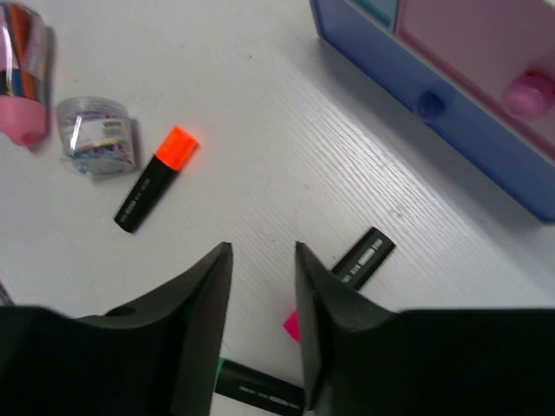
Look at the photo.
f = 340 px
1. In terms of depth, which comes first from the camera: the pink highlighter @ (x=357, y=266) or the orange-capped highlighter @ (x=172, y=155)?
the pink highlighter
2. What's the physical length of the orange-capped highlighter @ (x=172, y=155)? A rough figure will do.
10 centimetres
